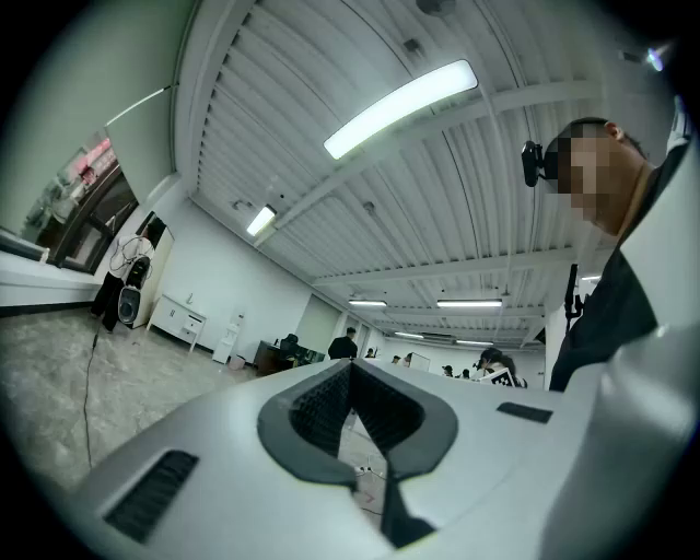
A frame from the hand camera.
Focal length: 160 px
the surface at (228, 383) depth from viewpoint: 2.15 metres
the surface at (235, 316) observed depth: 3.56 metres
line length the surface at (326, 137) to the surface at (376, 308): 4.58 metres
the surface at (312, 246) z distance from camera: 3.46 metres
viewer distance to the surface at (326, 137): 1.40 metres
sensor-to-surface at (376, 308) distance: 5.15 metres
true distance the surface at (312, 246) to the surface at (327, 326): 3.31 metres
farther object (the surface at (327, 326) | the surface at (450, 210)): the surface at (327, 326)
